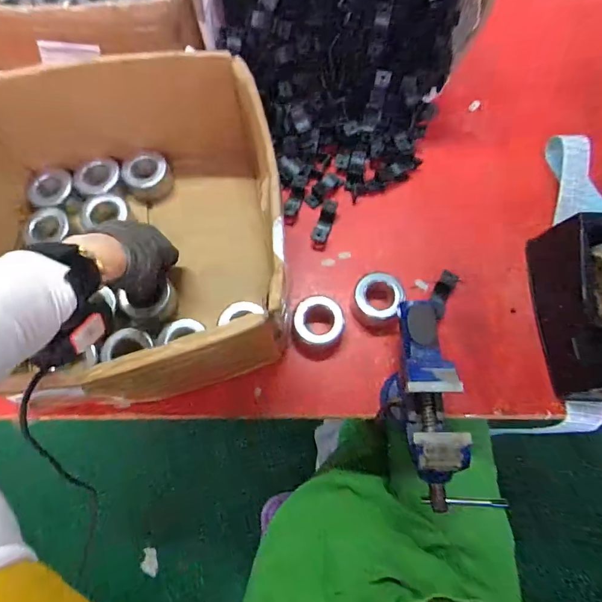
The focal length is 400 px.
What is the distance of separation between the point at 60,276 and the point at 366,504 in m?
0.502

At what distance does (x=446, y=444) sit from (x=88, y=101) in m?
0.571

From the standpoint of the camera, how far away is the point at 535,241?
0.521 m

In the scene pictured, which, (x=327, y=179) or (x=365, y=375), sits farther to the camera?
(x=327, y=179)

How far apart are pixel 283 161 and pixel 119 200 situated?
0.228m

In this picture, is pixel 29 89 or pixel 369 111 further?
pixel 369 111

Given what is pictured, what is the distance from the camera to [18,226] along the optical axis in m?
0.509

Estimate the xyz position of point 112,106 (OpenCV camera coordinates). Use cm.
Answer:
(-24.8, -25.5, 50.2)

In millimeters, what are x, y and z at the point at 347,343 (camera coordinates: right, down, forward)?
(58, 52, 501)

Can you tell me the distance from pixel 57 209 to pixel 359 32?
0.460 metres

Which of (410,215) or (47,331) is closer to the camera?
(47,331)

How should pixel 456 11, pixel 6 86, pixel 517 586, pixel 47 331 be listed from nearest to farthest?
pixel 47 331, pixel 6 86, pixel 456 11, pixel 517 586

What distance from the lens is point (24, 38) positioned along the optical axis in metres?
0.452

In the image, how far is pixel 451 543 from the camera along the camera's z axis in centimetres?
55.7

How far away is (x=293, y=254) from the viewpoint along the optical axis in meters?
0.545

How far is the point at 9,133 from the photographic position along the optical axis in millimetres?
467

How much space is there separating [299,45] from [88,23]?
0.260 m

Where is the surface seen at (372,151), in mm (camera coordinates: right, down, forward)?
(101, -211, 550)

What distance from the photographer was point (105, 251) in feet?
1.139

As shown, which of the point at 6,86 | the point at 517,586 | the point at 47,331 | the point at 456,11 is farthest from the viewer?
the point at 517,586

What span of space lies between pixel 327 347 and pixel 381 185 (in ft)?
0.800

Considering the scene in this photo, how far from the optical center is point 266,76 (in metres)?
0.521

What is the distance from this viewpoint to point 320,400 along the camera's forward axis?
0.491 metres
